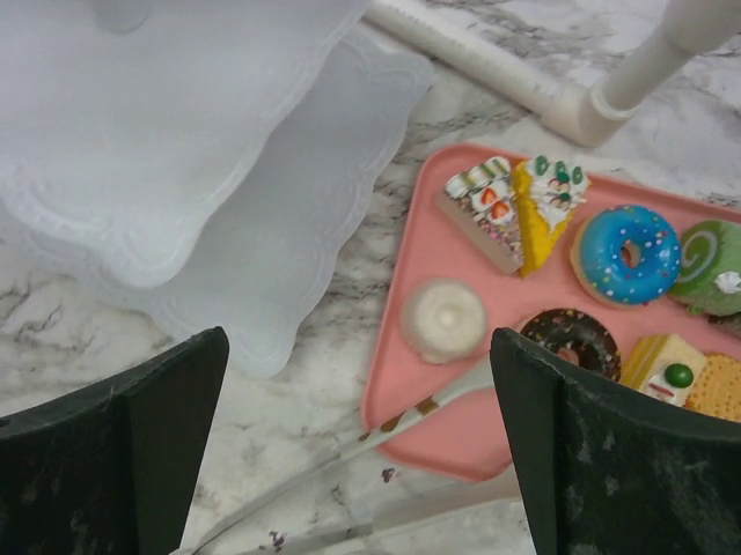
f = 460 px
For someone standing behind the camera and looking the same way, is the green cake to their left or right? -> right
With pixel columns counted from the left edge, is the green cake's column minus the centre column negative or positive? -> positive
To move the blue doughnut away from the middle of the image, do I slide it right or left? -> right
